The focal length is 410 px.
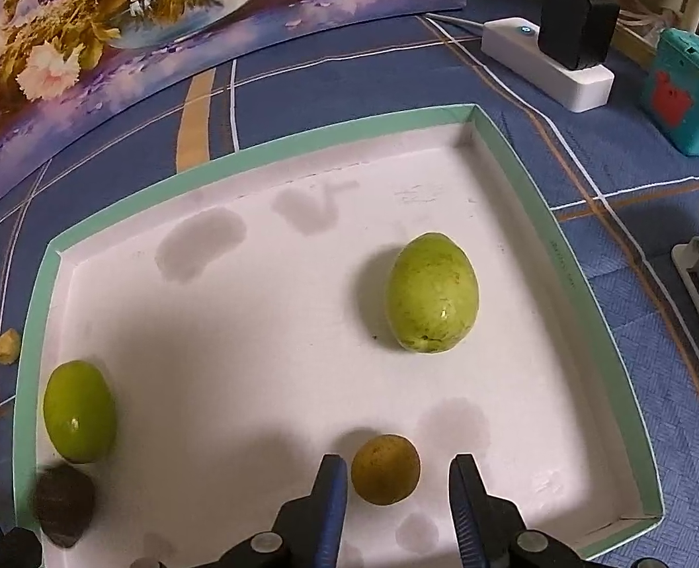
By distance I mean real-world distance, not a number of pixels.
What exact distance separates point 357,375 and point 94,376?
5.16 inches

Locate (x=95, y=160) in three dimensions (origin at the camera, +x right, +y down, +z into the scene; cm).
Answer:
(-23.9, -12.7, 31.8)

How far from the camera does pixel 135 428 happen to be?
0.18 meters

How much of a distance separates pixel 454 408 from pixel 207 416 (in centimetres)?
11.2

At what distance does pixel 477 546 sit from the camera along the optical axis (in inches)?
2.68

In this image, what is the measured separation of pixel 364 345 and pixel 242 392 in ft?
0.20

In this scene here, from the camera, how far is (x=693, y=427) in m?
0.13

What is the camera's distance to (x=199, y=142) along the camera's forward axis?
0.909ft

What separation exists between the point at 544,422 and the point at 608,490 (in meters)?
0.04

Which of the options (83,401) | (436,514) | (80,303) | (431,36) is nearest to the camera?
(436,514)

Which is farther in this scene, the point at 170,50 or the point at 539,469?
the point at 170,50

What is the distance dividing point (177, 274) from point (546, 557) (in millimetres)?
220

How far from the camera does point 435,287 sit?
0.15 meters

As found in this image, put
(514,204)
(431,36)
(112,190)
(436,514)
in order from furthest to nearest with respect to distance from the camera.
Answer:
(431,36) → (112,190) → (514,204) → (436,514)

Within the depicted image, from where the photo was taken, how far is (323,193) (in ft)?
0.76

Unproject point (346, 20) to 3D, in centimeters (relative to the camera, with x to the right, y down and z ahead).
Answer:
(-1.2, -27.9, 36.0)

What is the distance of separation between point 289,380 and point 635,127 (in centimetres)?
29.7

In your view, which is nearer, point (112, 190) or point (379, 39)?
point (112, 190)

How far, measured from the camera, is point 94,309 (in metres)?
0.22

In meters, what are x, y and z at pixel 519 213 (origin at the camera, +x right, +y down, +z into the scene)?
(0.085, -0.039, 0.193)

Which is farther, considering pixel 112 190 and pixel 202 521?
pixel 112 190

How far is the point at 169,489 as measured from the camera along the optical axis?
0.16 metres

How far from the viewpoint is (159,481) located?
160 millimetres
